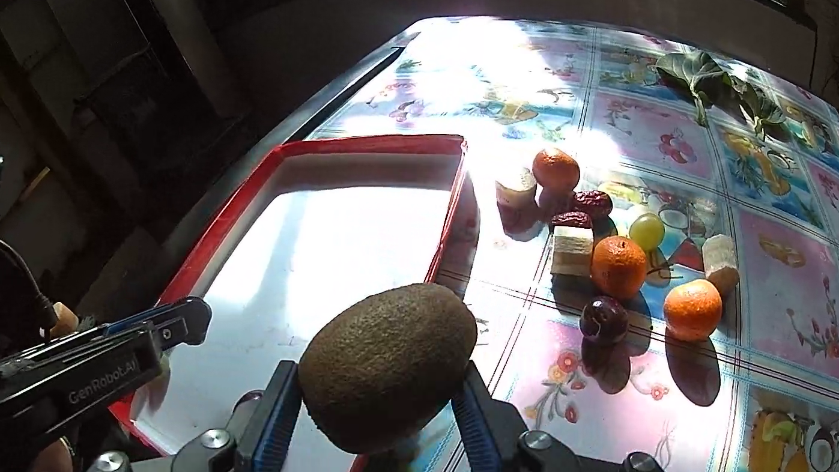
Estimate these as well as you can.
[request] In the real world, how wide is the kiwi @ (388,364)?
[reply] 5.8 cm
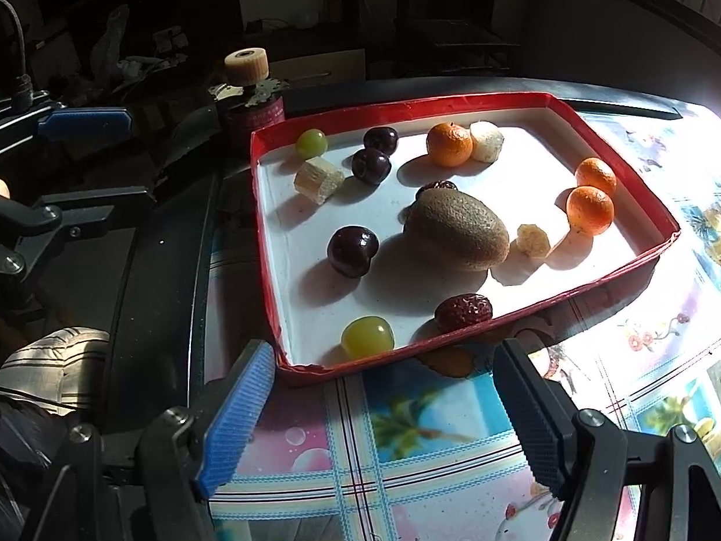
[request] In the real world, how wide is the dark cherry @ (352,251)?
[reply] 2.7 cm
